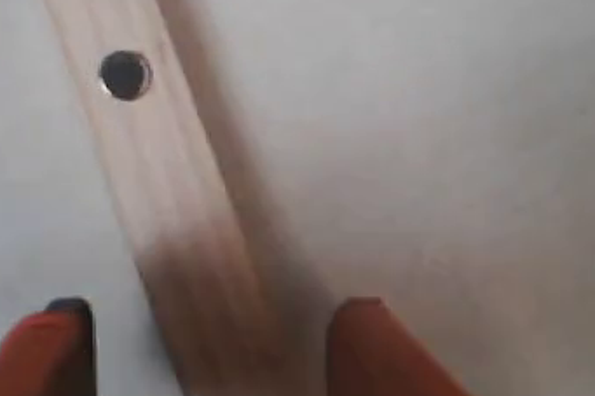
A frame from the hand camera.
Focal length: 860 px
Along the gripper's pointing direction, would the holed stick located at (178, 259) lie beyond a 0.03 meters advance?
=> nope
